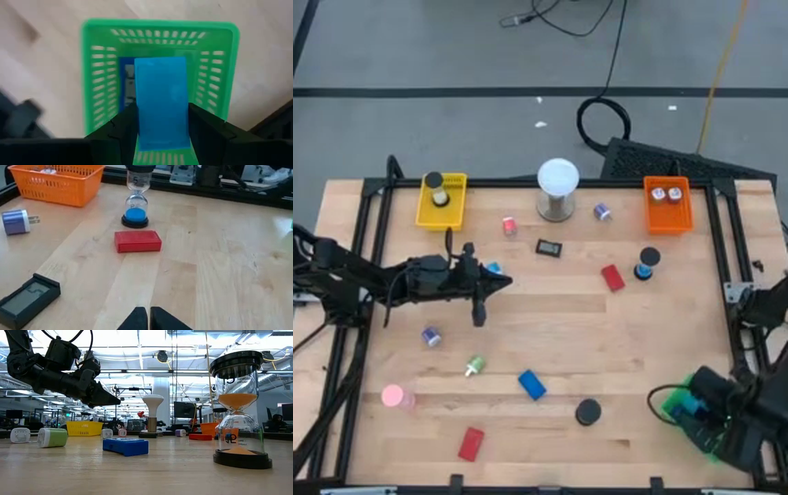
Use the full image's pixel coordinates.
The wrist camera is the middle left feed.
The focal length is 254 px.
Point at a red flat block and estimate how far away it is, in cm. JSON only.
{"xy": [137, 242], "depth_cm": 34.4}
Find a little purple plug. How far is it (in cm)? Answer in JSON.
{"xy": [15, 222], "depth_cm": 35.7}
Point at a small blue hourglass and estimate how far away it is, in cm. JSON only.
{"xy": [137, 194], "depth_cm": 39.7}
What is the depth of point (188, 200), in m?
0.53
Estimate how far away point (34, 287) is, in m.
0.26
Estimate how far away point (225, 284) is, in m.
0.30
